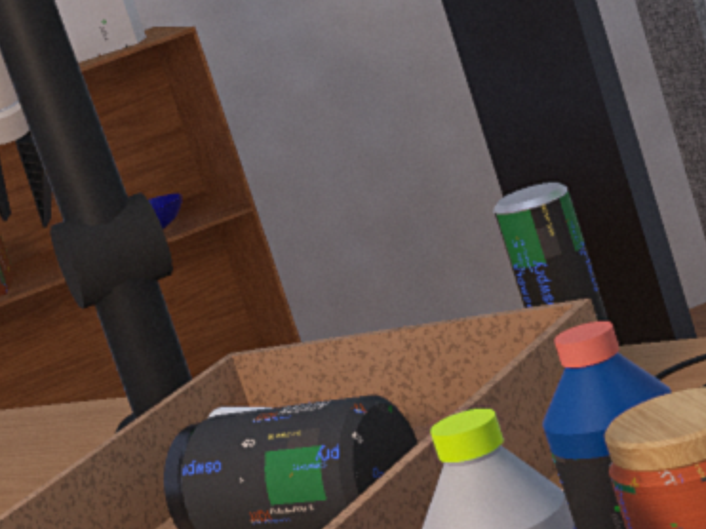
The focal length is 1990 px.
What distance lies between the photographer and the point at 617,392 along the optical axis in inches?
40.00

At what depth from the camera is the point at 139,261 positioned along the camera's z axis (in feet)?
4.919

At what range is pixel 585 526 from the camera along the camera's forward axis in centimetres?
103.7

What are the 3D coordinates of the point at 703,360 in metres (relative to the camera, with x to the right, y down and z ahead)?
(0.235, 0.065, 1.377)

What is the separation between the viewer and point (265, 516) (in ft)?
3.981

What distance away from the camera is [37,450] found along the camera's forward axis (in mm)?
1702

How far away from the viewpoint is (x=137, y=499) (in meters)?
1.370

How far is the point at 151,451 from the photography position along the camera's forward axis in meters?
1.389

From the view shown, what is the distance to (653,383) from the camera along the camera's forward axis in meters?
1.029

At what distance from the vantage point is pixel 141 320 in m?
1.510
